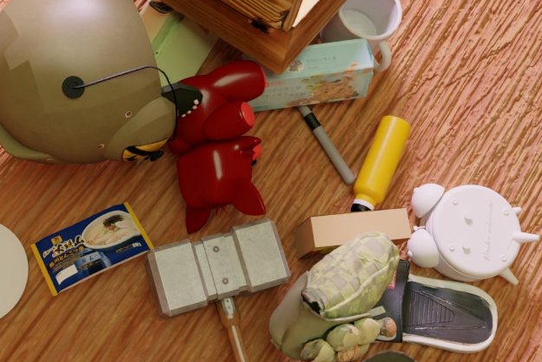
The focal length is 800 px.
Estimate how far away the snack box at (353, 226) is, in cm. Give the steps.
Edges: (294, 238), (409, 223)
True span ~ 15.0 cm
Span in pixels = sqrt((409 - 294)**2 + (238 - 223)**2) = 116 px
Distance = focal length * true span / span in pixels = 800 * 15.0 / 116 = 103.4 cm
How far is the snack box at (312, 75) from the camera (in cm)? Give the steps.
Edges: (250, 101), (370, 84)
True span ~ 16.4 cm
Span in pixels = sqrt((370 - 250)**2 + (101 - 84)**2) = 121 px
Distance = focal length * true span / span in pixels = 800 * 16.4 / 121 = 108.4 cm
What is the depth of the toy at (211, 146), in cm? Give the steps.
Edges: (197, 75), (196, 231)
True span ~ 19.8 cm
Span in pixels = sqrt((197 - 196)**2 + (231 - 75)**2) = 156 px
Distance = focal length * true span / span in pixels = 800 * 19.8 / 156 = 101.5 cm
